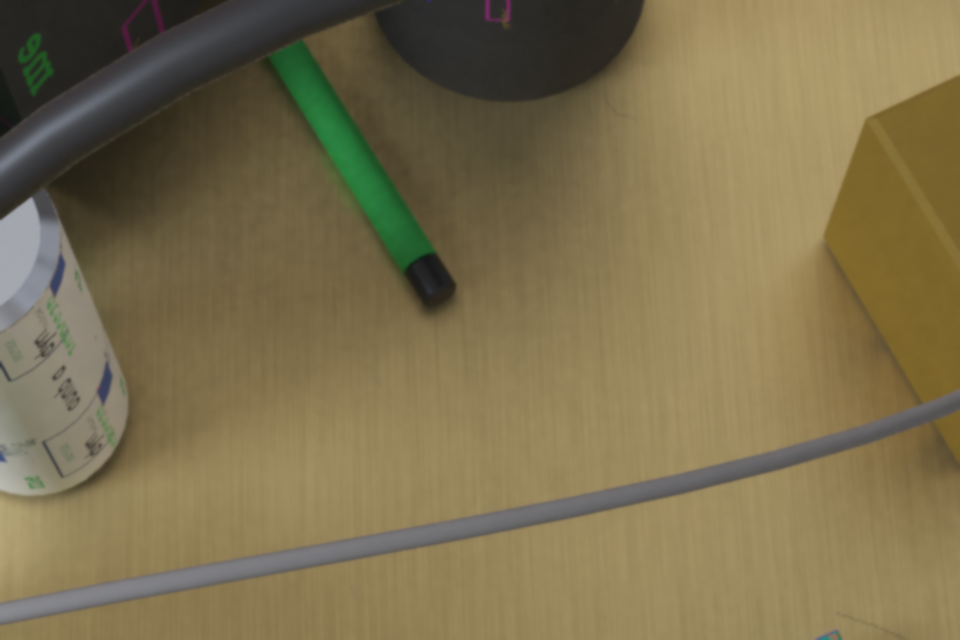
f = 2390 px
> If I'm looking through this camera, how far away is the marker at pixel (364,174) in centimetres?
~71.7 cm.
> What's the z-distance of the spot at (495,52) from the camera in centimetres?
~70.8 cm.
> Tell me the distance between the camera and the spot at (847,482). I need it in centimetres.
~69.7 cm.
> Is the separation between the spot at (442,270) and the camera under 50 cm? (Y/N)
N.
